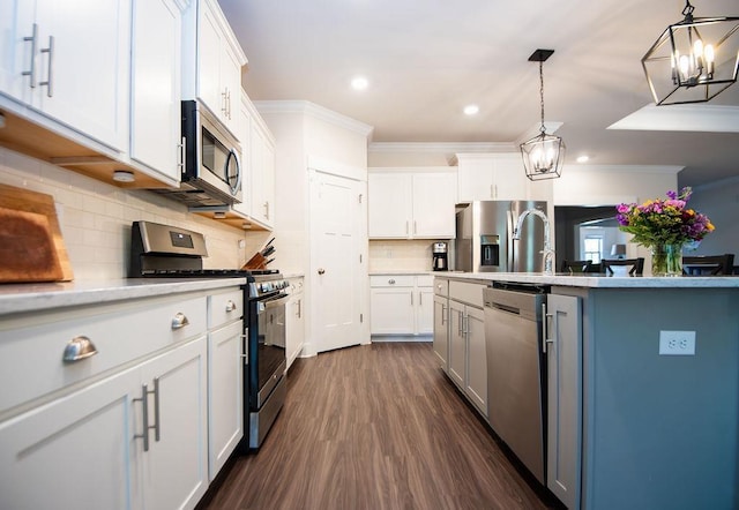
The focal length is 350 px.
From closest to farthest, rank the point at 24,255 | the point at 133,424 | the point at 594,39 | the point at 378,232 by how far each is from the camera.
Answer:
1. the point at 133,424
2. the point at 24,255
3. the point at 594,39
4. the point at 378,232

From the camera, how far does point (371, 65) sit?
3.10 m

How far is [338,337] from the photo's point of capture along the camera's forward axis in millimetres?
3967

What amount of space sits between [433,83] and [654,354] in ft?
9.94

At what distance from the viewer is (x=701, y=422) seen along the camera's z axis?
116 cm

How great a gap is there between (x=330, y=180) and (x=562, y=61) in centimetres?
248

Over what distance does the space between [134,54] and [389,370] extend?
2809 millimetres

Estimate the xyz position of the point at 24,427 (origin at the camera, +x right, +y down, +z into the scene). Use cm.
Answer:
(-59, 30, 60)

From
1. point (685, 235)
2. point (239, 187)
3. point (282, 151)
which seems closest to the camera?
point (685, 235)

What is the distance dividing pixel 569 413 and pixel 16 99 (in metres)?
1.88

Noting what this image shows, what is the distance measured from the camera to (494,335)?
70.9 inches

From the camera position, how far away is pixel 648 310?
1.18 metres

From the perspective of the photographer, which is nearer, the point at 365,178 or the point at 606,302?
the point at 606,302

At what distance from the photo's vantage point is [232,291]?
164cm

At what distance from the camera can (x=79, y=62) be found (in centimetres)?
107

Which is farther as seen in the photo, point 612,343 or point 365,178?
point 365,178

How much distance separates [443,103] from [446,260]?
2.02 metres

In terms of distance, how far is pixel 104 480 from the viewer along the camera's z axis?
79 cm

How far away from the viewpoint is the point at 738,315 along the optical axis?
1.17 m

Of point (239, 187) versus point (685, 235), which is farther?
point (239, 187)

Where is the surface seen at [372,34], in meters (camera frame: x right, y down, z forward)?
(0.02, -1.69, 2.67)

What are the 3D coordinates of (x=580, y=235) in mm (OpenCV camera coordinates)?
(5143, -465, 8539)

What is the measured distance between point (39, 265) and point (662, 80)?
16.0 ft
